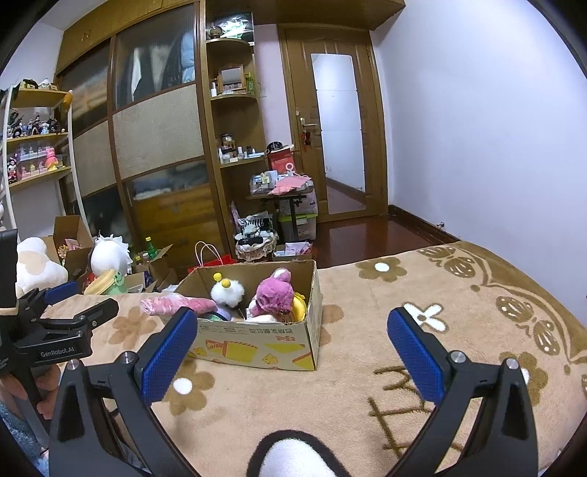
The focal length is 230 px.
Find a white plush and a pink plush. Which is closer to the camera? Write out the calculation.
White plush: at (110, 254), depth ≈ 81.4 cm
Pink plush: at (274, 297), depth ≈ 27.9 cm
Compare the depths: 27.9 < 81.4
Closer to the camera: pink plush
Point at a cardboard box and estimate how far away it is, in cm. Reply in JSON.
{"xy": [255, 345], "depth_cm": 28.6}
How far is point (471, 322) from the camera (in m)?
0.286
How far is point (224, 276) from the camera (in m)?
0.420
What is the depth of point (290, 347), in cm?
27.5
